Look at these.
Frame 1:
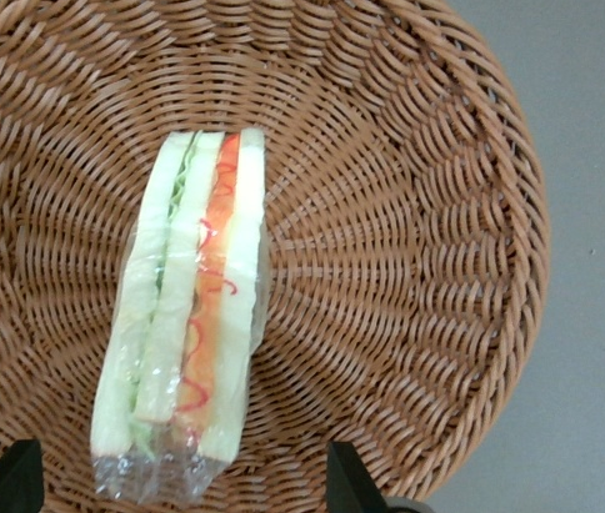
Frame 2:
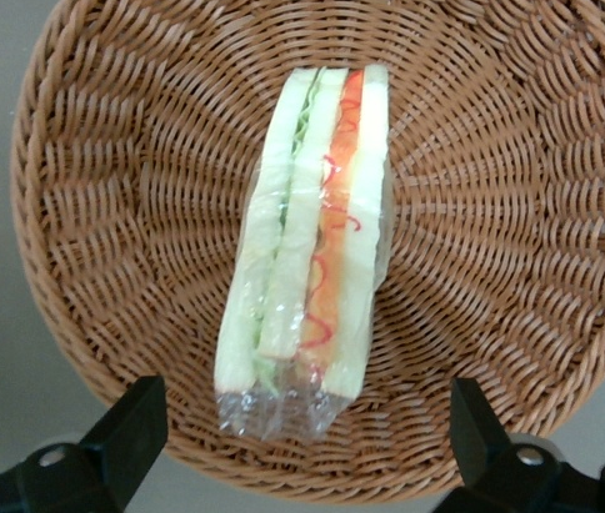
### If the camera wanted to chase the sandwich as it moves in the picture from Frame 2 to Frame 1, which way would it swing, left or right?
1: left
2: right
1

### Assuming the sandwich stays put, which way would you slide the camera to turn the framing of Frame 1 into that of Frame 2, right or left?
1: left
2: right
1

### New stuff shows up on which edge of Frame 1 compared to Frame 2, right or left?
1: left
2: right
2

